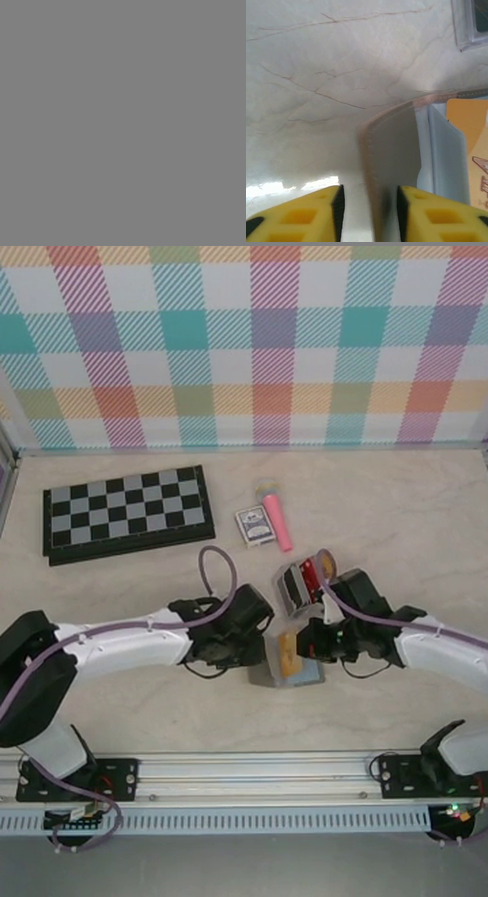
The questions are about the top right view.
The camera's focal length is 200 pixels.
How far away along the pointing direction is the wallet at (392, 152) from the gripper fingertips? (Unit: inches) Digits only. 0.9
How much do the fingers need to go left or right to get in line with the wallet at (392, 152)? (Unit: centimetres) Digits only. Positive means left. -1.2
